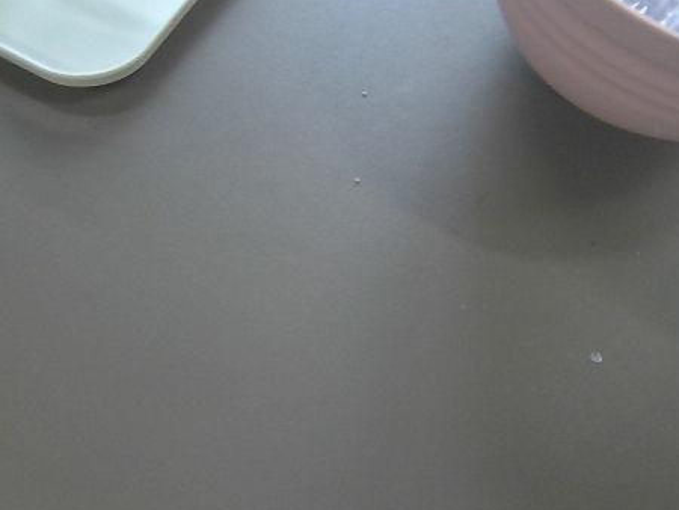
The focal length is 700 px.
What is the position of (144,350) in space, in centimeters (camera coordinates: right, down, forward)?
(-7.6, 3.7, 26.9)

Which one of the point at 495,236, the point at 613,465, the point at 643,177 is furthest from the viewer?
the point at 643,177

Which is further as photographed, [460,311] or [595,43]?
[460,311]

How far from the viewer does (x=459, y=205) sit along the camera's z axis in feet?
1.015

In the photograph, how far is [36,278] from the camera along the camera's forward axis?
27.4 cm

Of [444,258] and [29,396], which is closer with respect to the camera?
[29,396]

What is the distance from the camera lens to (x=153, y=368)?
26.6 centimetres

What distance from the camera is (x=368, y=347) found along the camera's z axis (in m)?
0.280

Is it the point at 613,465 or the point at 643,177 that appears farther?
the point at 643,177

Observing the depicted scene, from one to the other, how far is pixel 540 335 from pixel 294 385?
0.104 m

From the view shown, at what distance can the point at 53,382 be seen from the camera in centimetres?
26.0

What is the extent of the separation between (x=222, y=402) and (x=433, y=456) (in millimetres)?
83

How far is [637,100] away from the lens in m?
0.265

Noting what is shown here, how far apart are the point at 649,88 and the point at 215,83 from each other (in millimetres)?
178

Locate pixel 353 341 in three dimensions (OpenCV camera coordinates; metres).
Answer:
(0.006, 0.035, 0.280)

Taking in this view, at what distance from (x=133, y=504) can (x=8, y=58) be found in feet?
0.643

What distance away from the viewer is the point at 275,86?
1.052 ft

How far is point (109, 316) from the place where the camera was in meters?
0.272

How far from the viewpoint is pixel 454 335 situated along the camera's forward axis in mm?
287

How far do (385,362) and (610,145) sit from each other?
151mm

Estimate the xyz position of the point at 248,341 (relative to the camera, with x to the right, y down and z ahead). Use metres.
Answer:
(-0.036, 0.034, 0.275)

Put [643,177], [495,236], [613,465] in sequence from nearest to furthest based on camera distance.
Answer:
[613,465], [495,236], [643,177]

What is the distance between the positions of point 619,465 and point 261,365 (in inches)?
5.70
